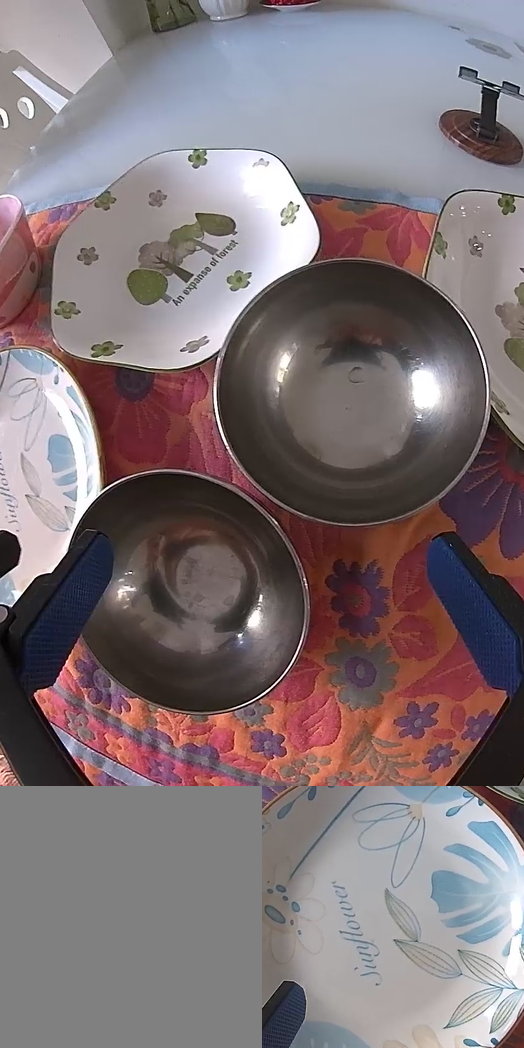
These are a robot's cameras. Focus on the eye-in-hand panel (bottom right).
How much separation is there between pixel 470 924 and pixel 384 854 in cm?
6.7

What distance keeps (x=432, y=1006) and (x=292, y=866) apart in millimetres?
120

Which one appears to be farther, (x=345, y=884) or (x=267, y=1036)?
(x=345, y=884)

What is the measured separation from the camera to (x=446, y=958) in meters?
0.176

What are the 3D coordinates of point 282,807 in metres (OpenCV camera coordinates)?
(-0.068, -0.065, 0.165)

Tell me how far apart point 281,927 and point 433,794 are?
12.3 centimetres

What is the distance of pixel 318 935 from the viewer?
0.179m

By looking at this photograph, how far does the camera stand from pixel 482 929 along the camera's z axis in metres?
0.172

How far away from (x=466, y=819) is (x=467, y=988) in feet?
0.332

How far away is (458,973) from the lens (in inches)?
6.87

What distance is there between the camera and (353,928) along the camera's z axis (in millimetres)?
179

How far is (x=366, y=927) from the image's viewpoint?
179mm

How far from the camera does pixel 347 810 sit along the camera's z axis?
176mm

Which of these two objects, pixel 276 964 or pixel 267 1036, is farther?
pixel 276 964

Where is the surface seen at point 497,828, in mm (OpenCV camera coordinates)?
(60, -51, 162)

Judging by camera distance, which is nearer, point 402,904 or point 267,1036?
point 267,1036

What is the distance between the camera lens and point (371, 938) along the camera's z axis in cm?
17.8

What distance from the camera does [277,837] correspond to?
171 mm

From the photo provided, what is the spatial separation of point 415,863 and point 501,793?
0.067 metres

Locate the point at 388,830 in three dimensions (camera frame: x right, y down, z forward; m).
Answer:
(-0.003, -0.053, 0.178)

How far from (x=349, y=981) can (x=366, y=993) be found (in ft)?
0.040
